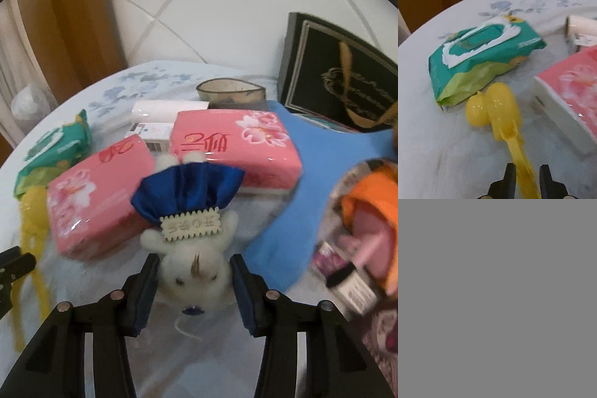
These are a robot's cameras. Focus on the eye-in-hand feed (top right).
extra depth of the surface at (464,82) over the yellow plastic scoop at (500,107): 4 cm
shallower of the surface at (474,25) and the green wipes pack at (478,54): the green wipes pack at (478,54)
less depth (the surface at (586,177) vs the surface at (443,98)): the surface at (586,177)
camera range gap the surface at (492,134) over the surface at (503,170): 2 cm
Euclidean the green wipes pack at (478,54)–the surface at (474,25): 17 cm
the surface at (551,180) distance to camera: 8 cm
